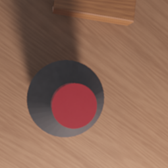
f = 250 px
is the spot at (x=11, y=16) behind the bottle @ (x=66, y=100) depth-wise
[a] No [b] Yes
b
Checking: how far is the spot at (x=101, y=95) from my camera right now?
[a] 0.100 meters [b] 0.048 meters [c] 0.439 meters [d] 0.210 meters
d
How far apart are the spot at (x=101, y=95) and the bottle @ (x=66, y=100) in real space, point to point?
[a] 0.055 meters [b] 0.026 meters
a
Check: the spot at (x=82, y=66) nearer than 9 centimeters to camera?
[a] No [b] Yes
a
